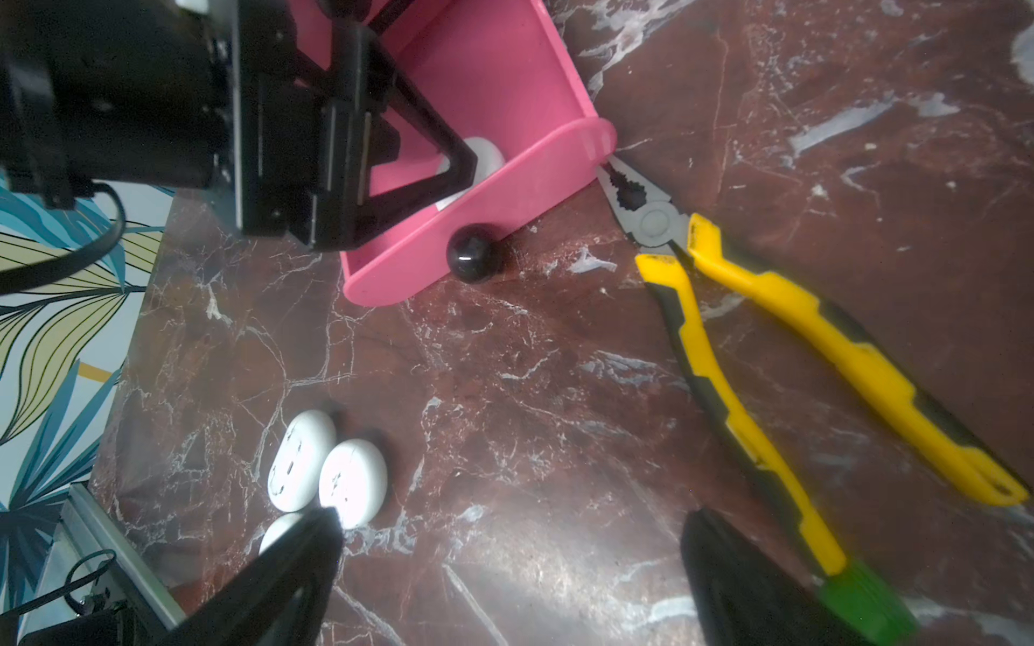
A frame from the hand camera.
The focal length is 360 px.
Input: Confirm or deny: the small black round knob seen at (472,254) is wider than 50 millimetres. (yes/no)
Output: No.
Input: How far away from the viewer does the small black round knob seen at (472,254) sit?
Output: 192 millimetres.
